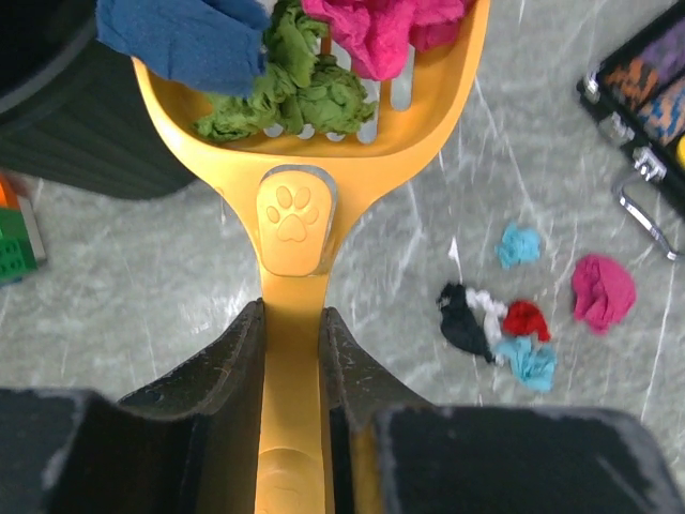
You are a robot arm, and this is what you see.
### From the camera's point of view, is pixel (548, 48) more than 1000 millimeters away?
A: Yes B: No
B

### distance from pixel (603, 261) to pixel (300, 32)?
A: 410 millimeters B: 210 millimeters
A

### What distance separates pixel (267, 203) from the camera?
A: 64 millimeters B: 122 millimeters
B

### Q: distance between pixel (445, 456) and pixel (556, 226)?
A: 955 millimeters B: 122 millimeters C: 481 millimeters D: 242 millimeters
C

